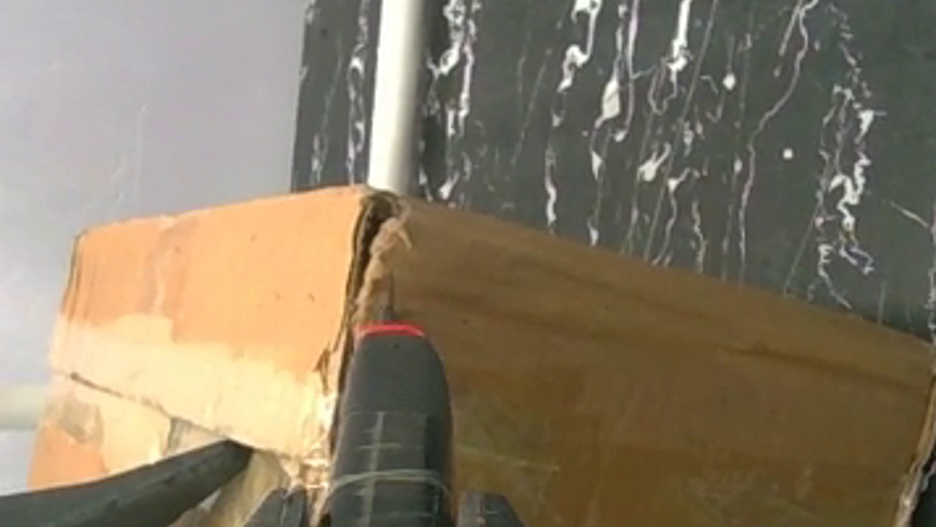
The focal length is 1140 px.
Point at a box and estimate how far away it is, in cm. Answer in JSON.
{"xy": [696, 423], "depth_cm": 32.3}
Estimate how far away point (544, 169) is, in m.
0.573
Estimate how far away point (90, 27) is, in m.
0.863
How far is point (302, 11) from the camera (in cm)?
92.4
